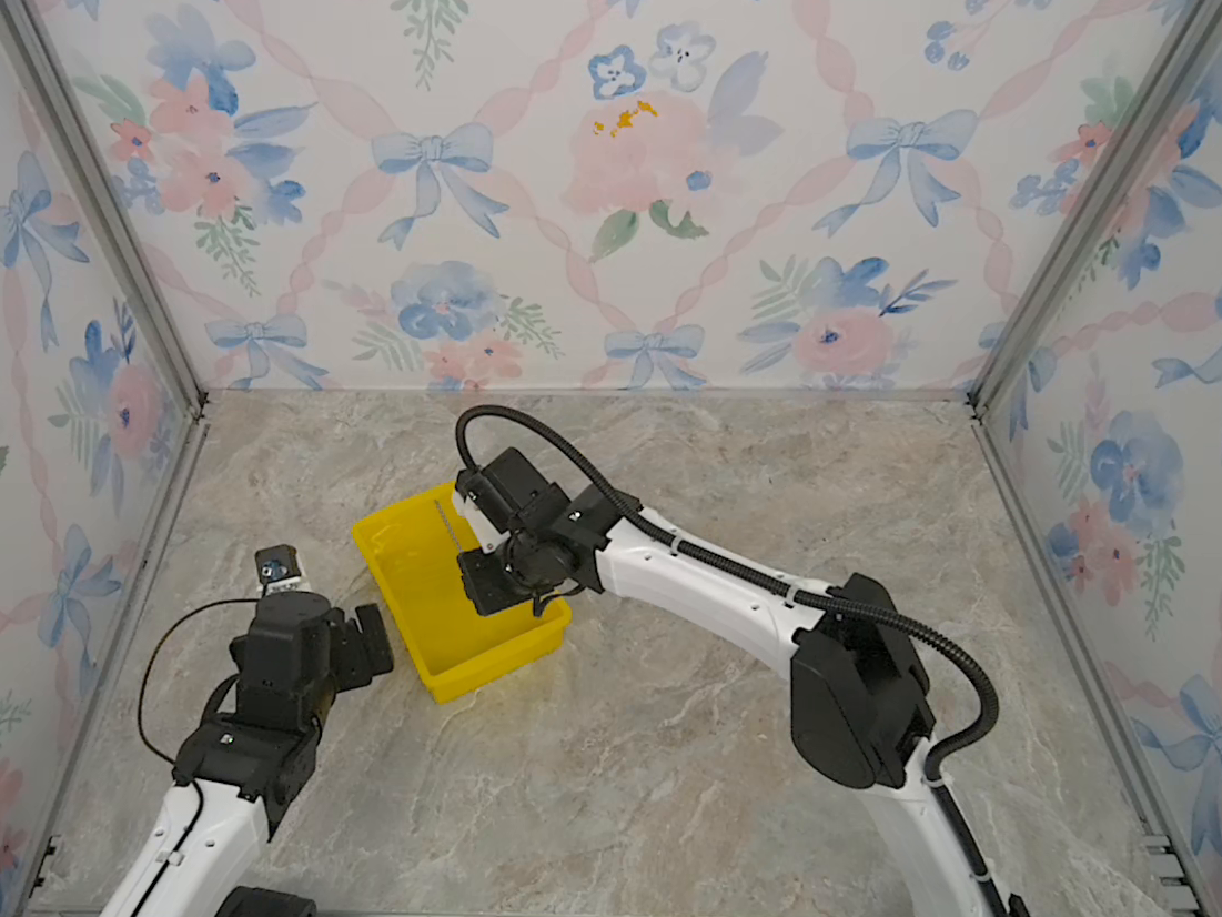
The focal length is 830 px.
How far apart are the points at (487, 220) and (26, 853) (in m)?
0.883
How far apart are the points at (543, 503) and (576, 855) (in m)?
0.369
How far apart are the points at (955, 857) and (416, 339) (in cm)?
89.4
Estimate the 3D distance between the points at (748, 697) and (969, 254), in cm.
64.4
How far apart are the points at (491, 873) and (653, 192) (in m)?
0.787
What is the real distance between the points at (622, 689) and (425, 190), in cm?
64.0
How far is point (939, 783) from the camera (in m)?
0.585
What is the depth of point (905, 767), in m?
0.582
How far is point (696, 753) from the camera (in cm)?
89.6
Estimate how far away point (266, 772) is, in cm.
56.8
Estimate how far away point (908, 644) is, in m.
0.582
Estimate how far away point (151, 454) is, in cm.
116.8
